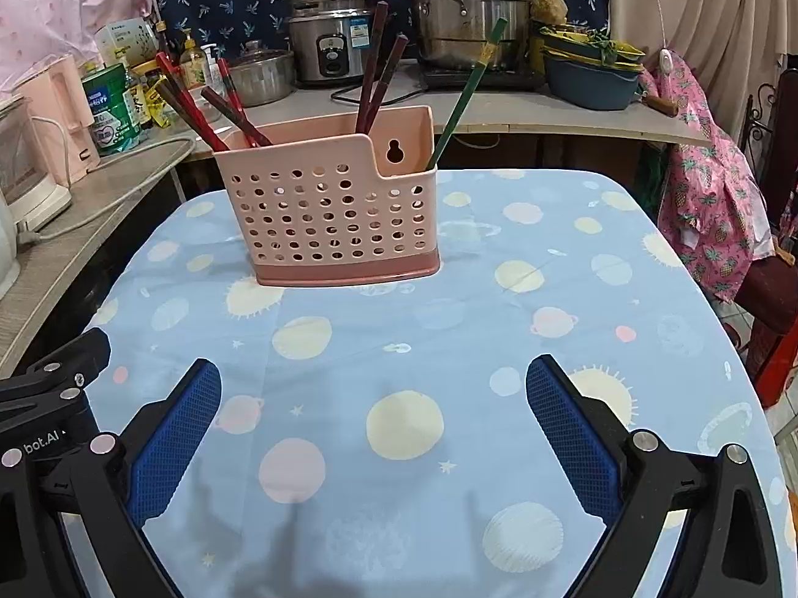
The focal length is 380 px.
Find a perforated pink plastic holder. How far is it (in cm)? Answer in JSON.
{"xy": [339, 214], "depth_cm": 31.7}
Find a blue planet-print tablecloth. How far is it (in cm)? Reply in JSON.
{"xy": [434, 336], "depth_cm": 29.8}
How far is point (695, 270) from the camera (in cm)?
71.1
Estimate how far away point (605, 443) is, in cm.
6.5
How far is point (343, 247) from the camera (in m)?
0.339
